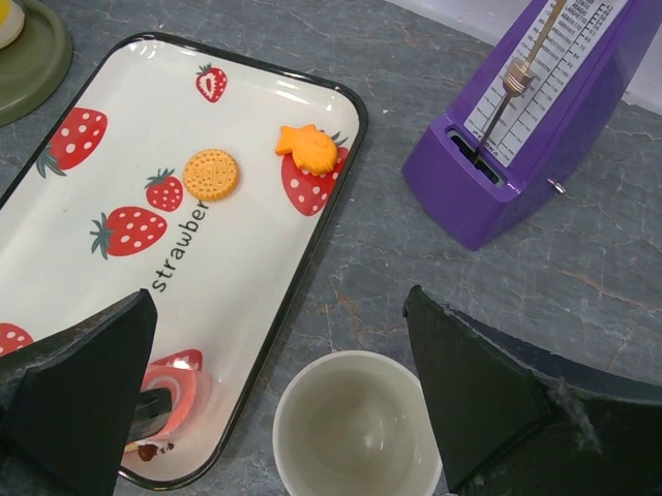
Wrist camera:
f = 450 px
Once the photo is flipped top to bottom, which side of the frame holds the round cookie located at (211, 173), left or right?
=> Left.
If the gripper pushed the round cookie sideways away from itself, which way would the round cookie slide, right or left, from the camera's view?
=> Left.
